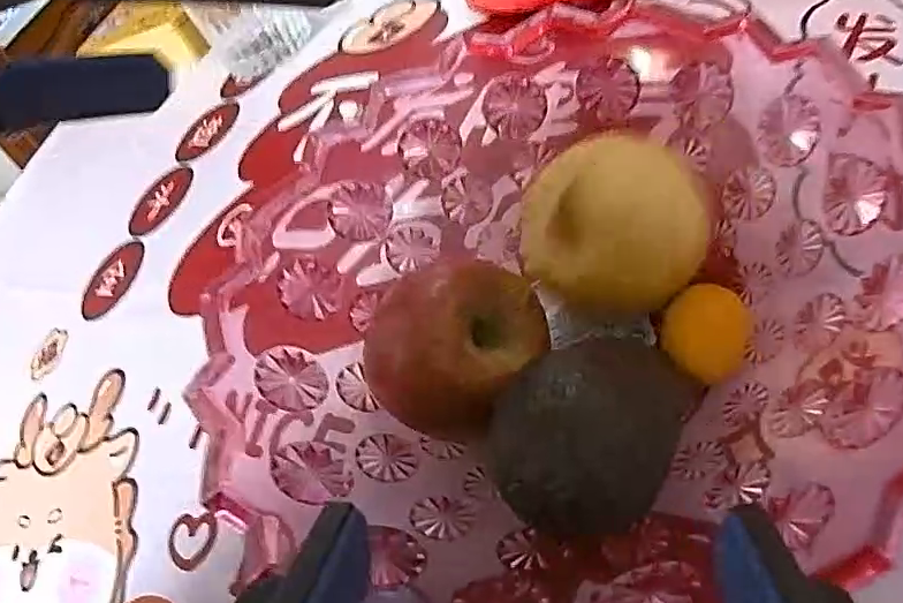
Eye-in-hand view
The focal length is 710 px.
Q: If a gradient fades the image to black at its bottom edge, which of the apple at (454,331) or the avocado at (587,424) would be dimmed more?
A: The avocado
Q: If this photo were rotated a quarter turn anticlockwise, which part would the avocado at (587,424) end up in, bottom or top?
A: Top
